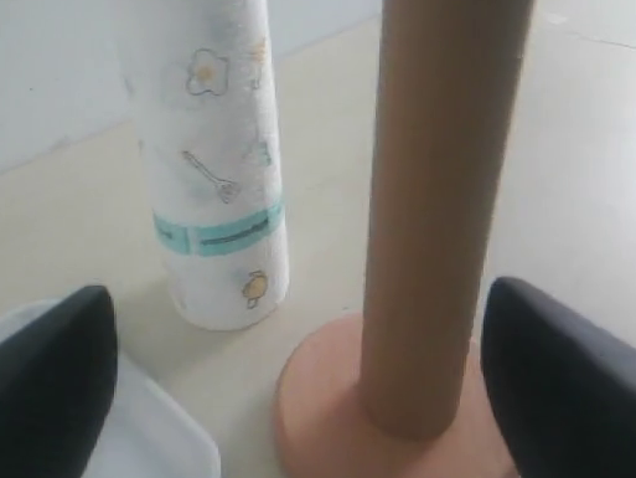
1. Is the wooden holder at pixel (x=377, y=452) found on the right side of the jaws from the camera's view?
Yes
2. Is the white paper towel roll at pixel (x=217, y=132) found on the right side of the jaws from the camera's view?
No
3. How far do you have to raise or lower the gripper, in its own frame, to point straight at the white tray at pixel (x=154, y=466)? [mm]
It's 168 mm down in the gripper's frame.
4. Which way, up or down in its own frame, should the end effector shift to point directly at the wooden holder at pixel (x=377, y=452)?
You'd move down.
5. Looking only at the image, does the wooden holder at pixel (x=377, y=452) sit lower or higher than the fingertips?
The wooden holder at pixel (x=377, y=452) is lower in the image.
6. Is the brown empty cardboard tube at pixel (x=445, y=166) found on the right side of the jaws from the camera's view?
Yes
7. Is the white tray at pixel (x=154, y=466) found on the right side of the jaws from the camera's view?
No
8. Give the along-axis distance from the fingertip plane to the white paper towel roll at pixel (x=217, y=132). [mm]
Something like 208 mm.
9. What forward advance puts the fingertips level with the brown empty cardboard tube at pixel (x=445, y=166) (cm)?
I'd say 10.5 cm.
